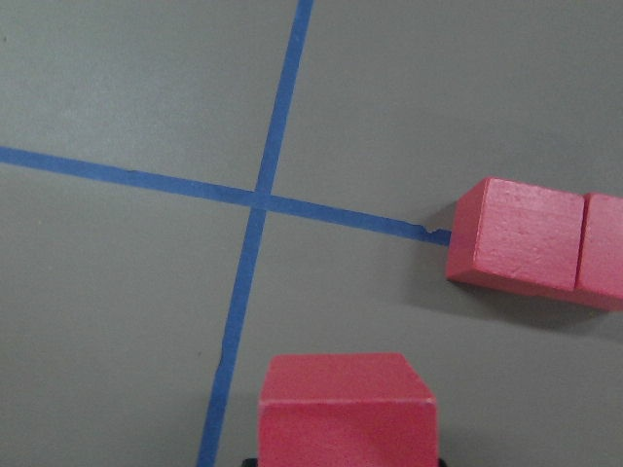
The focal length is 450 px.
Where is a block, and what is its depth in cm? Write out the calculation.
Location: (338, 409)
Opposite edges: (259, 410), (435, 410)
Size in the image = 435 - 259 = 176 px
Actual size ≈ 5.1 cm
Depth = focal length · actual size / size in the image = 450 · 5.1 / 176 = 13.0 cm
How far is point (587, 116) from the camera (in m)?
0.285
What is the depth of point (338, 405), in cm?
13.1
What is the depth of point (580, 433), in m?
0.255
